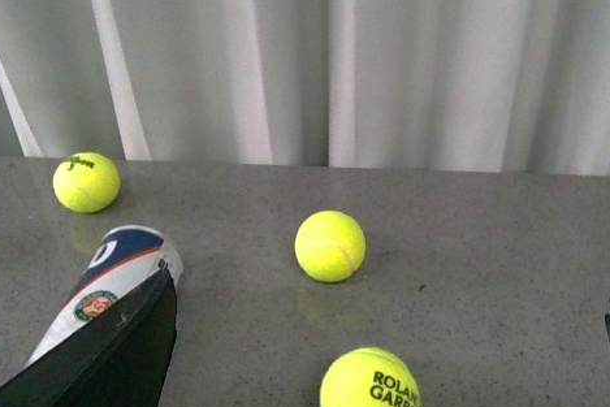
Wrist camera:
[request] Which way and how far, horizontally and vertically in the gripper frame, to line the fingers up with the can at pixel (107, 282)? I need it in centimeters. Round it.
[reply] To line the gripper up with the can at pixel (107, 282) in its own frame, it should move 19cm to the left and 20cm down.
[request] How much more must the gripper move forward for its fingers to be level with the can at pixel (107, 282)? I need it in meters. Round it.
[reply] Approx. 0.22m.
